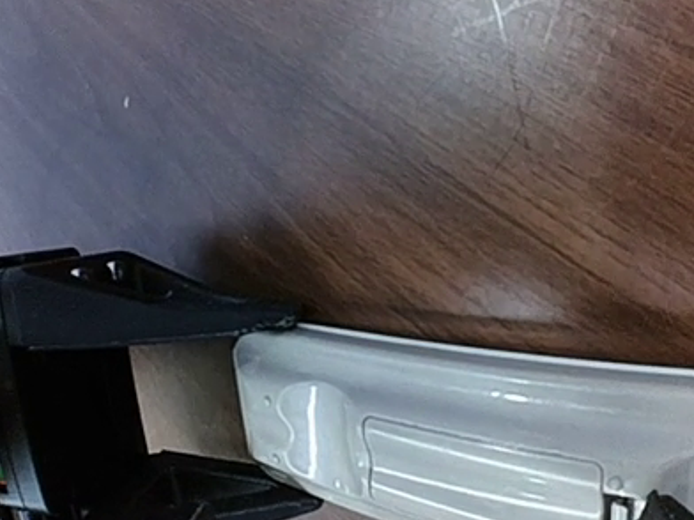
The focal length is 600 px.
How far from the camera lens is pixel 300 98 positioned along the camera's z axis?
16.0cm

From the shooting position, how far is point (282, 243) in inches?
6.85

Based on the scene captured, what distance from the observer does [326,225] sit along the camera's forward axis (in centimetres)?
16.2

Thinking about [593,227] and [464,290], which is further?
[464,290]

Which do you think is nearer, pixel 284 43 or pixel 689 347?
pixel 689 347

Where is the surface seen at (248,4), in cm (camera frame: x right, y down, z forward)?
(-3.1, -7.6, 16.9)

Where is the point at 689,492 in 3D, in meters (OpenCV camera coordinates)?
(0.061, 0.044, 0.091)

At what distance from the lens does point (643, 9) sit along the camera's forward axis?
99mm

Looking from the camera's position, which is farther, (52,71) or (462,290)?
(52,71)

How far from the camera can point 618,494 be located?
97mm

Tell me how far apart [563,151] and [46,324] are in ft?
0.435

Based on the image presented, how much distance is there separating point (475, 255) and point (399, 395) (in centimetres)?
3.6

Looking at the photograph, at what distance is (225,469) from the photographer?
7.06 inches

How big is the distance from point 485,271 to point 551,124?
0.036 meters

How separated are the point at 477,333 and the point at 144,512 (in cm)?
11.0

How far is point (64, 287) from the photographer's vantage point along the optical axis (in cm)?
14.5

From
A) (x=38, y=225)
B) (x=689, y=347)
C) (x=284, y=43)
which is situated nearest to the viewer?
(x=689, y=347)

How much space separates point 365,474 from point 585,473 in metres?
0.055

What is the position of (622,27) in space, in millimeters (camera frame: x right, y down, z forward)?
(53, -45, 102)

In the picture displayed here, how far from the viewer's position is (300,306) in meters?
0.164

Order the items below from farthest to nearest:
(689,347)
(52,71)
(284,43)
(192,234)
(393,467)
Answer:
(52,71)
(192,234)
(284,43)
(393,467)
(689,347)

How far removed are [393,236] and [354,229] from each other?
1.2 cm

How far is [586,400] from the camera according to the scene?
0.102m
